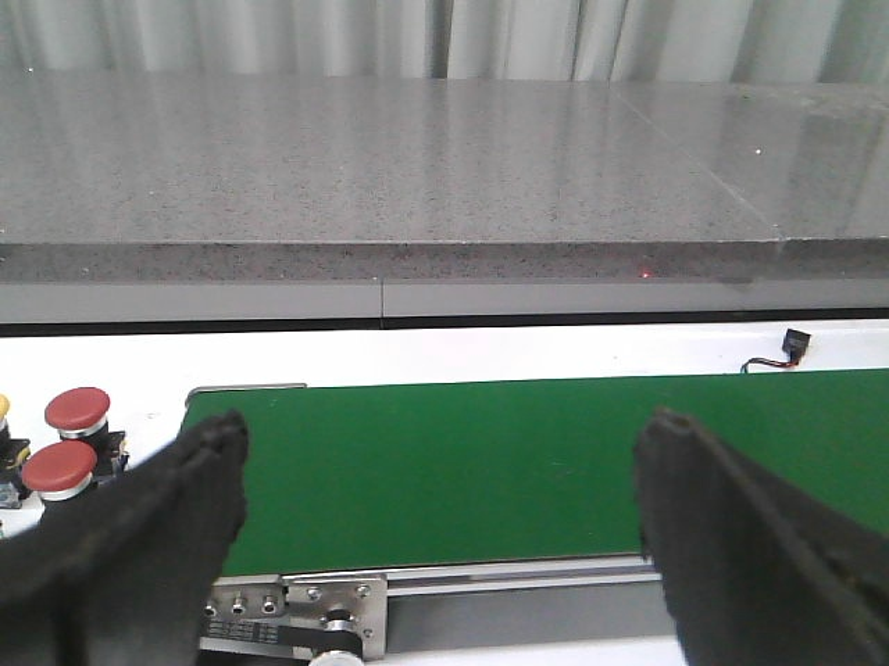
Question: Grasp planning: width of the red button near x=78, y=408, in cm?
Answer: 3.7cm

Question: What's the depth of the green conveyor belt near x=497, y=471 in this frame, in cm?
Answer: About 40.8cm from the camera.

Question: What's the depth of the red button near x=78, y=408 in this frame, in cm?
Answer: Around 43.7cm.

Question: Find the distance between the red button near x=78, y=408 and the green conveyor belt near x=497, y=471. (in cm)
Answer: Estimated: 26.8cm.

